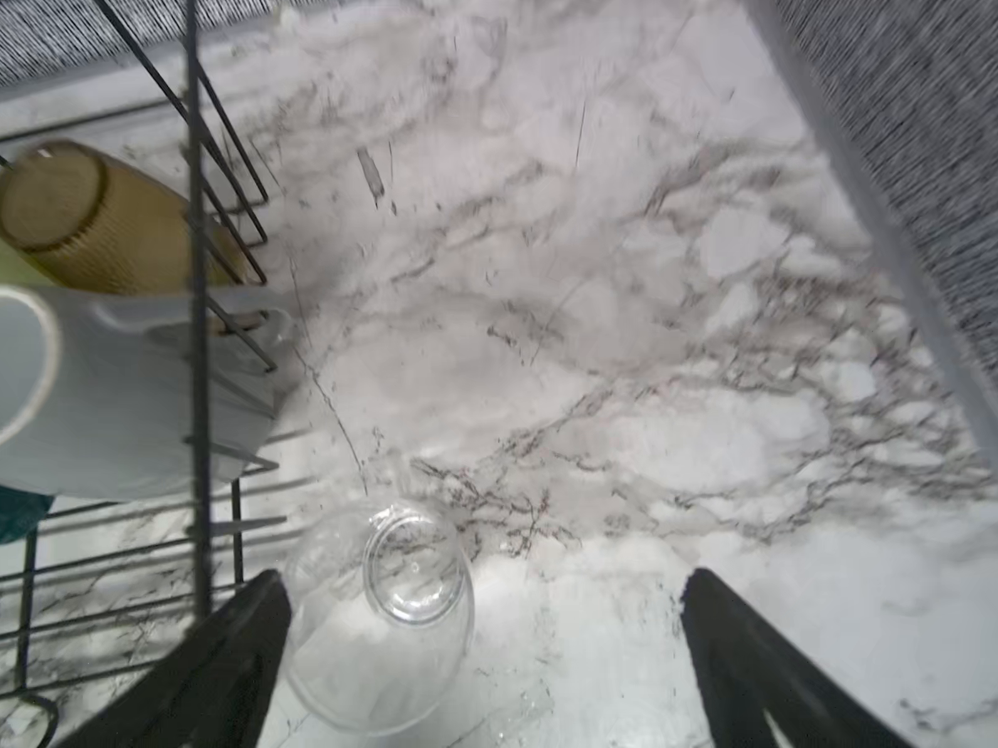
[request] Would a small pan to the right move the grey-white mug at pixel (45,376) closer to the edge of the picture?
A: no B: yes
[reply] B: yes
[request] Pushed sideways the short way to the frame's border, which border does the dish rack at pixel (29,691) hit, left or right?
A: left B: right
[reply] A: left
